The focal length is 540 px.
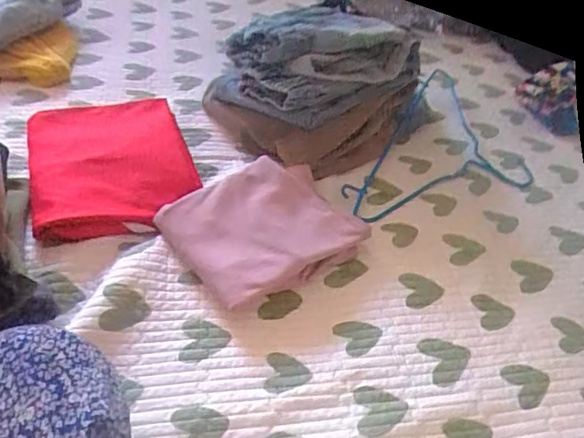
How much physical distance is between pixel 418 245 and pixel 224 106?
32.2 centimetres

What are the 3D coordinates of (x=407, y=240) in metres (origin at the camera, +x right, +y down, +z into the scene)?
(0.135, 0.025, 0.634)

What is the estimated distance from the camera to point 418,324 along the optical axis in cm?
54.9

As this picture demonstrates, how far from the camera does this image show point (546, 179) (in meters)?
0.752

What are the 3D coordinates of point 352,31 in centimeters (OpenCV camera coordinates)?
(7.7, -23.7, 68.1)

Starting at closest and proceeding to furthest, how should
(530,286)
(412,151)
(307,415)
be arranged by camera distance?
(307,415)
(530,286)
(412,151)

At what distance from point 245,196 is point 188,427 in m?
0.257

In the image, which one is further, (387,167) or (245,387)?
(387,167)

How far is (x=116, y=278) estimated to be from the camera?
0.532 meters

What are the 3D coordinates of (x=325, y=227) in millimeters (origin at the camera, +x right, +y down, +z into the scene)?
(37, 10, 597)

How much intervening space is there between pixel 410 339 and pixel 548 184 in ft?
1.188

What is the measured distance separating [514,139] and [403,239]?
31.6cm

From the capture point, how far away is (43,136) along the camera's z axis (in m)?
0.653

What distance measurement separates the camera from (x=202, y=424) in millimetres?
452

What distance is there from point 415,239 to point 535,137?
0.340 m

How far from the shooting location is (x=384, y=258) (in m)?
0.605

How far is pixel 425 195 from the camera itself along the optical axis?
69.8cm

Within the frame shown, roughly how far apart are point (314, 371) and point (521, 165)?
0.463m

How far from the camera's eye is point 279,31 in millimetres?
676

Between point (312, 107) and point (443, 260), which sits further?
point (312, 107)

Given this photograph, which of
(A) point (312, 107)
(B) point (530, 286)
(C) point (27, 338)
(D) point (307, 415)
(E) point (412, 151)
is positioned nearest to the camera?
(C) point (27, 338)

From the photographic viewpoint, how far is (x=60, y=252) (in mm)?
560

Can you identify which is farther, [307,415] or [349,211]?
[349,211]
